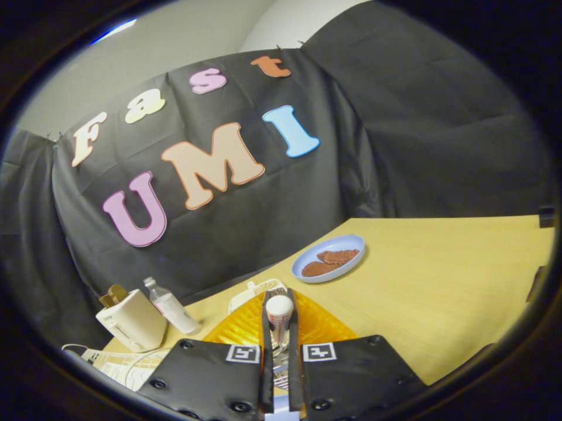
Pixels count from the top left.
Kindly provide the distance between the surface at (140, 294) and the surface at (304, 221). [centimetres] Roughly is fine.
~71 cm

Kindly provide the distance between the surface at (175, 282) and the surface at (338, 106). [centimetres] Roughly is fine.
~128 cm

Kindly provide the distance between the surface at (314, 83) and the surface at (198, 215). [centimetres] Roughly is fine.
~99 cm

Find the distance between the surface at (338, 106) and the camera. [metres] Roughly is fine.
~0.85 m

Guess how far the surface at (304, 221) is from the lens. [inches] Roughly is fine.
~32 in

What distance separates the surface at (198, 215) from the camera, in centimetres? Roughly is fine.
~74 cm

